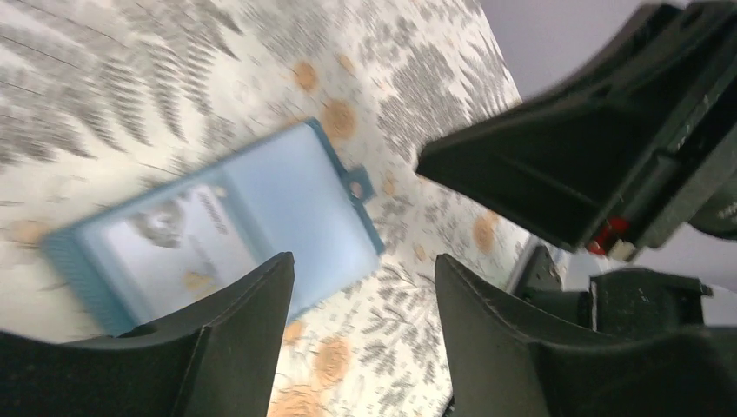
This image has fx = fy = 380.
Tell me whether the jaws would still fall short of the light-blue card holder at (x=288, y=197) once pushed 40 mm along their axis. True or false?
true
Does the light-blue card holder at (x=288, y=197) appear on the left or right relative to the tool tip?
left
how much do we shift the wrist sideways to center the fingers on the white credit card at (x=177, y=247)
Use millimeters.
92 mm to the left
